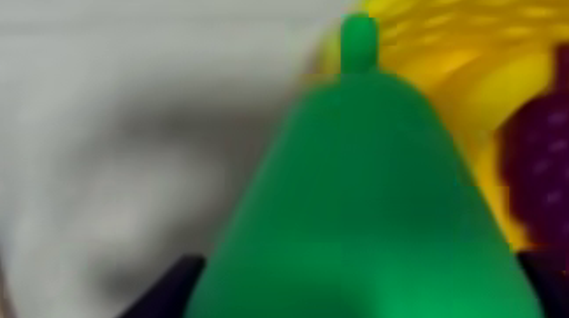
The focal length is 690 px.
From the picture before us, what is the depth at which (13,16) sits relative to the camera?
33.4 cm

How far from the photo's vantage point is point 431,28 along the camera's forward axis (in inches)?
11.47

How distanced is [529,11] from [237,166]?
15.4 cm

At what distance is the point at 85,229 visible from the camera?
12.64 inches

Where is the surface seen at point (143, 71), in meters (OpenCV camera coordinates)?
(-0.070, -0.043, 0.331)

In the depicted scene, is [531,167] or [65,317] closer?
[531,167]

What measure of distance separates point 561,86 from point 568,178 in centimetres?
4.4

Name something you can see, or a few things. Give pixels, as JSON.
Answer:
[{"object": "green pear", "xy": [367, 252]}]

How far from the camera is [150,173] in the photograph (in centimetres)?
32.5

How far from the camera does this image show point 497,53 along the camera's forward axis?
1.004 feet

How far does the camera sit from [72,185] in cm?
32.4

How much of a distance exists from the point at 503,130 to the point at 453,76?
3.6 cm

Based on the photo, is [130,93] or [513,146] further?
[130,93]

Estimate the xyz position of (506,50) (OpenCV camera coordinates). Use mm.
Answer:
(104, -51, 306)

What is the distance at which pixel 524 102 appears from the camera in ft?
0.98

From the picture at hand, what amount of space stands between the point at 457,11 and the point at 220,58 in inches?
4.62

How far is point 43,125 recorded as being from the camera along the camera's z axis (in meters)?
0.33
